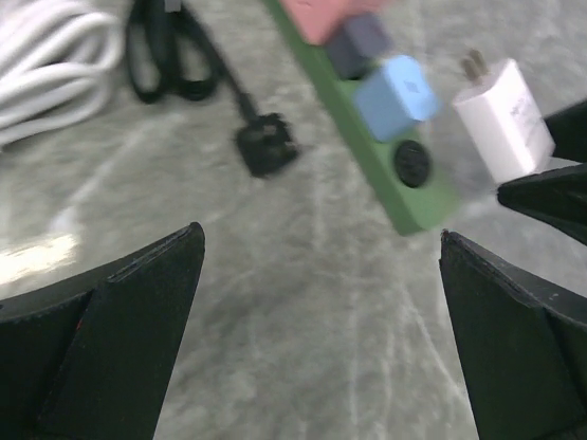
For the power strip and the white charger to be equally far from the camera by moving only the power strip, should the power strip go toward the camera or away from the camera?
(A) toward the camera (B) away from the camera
A
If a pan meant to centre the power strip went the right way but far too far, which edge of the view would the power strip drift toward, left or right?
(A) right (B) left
B
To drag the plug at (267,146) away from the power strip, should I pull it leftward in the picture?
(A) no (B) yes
B
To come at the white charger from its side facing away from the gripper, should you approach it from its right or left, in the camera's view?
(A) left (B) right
B
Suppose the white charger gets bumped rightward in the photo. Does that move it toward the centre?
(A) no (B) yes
A
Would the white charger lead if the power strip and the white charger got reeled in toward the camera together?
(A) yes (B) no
A
